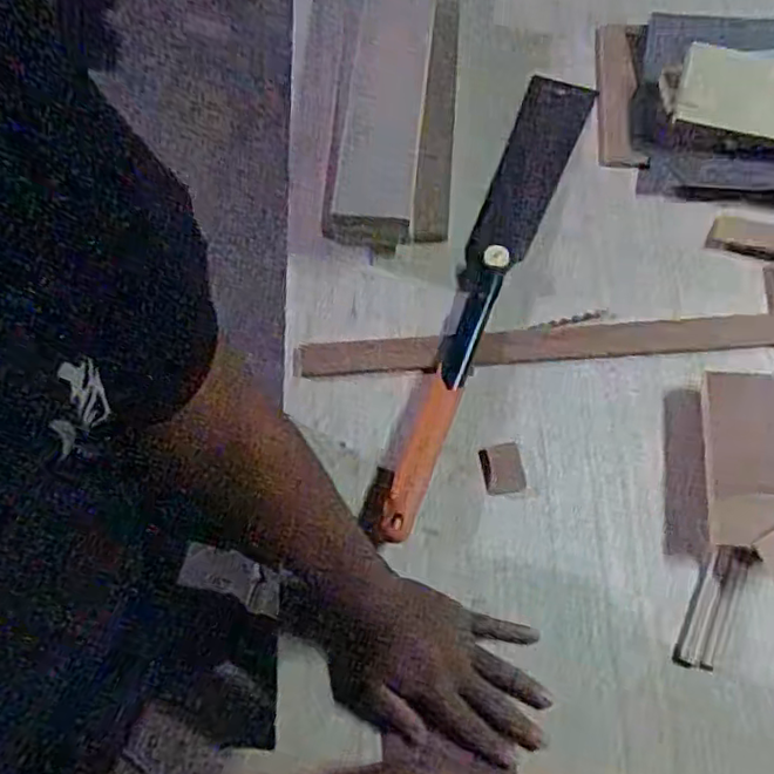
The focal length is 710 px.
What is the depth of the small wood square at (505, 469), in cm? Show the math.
Opposite edges: (496, 444), (508, 495)
Physical span ≈ 5.0 cm
Span in pixels = √((508 − 496)² + (495 − 444)²) = 52 px
Depth = focal length × physical span / span in pixels = 710 × 5.0 / 52 = 68.3 cm
